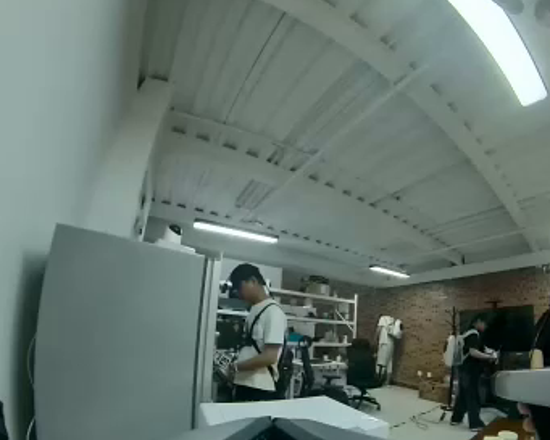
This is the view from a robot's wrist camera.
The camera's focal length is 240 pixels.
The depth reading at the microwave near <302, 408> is 0.56 meters.
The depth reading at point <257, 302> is 1.53 meters.
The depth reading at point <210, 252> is 4.22 meters.
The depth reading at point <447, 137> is 2.00 meters.
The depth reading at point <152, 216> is 3.86 meters.
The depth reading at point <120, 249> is 0.68 meters.
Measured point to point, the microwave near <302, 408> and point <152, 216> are 3.96 meters apart.
